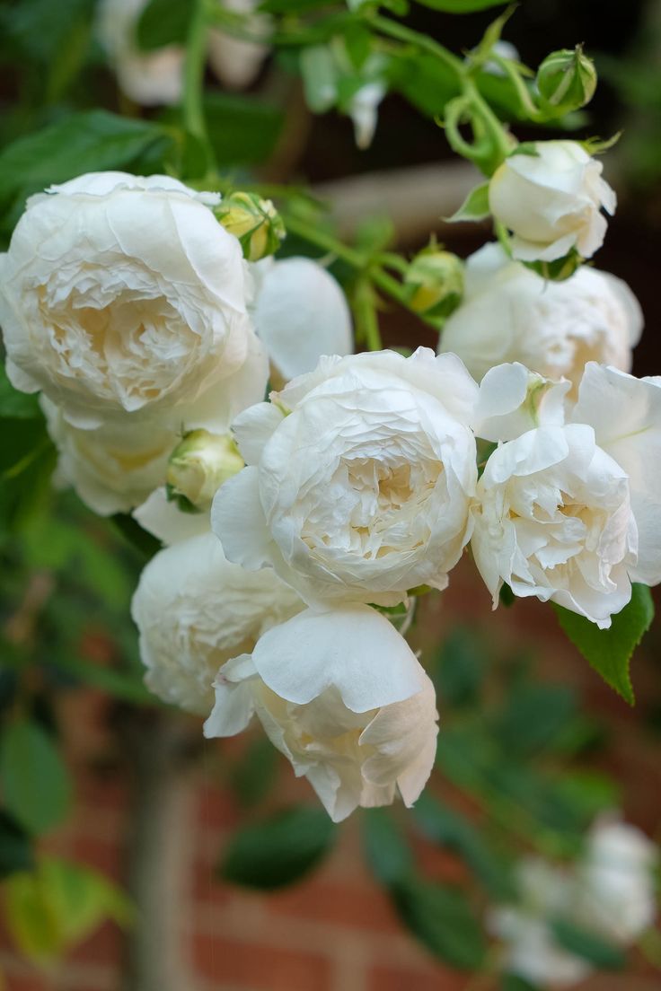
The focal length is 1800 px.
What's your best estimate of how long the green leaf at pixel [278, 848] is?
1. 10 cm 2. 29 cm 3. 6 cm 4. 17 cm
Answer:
3
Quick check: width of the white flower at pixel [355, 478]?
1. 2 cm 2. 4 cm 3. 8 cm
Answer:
3
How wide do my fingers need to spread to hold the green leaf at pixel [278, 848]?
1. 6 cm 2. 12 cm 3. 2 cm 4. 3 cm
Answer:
4
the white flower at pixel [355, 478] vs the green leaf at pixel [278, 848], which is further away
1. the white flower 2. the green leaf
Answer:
2
